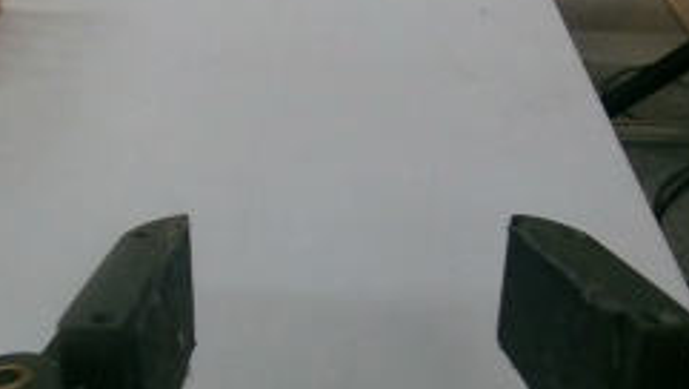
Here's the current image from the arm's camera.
How much farther off is point x=373, y=107 than point x=433, y=384 in millimeters? Digits only.
88
Any idea how far point x=244, y=110 is from point x=44, y=155 in millimeters? Digits only.
73
What is the distance between point x=110, y=44 and point x=373, y=107, measured point to point in millimeters? Digits only.
129
What's the camera's distance to point x=110, y=44 in millimeters? Digits only.
275
For my depth test, please say which of point x=418, y=356 and point x=244, y=110 is the farther object.
point x=244, y=110
For this image, determine the depth of point x=527, y=70. Use millimeters. Digits only.
245
How far into the scene is point x=44, y=155, counting from the camera in millimeters? Digits only.
212
Measure how far point x=418, y=356 and point x=433, y=384 are from each other. Use millimeters. Digits only.
8
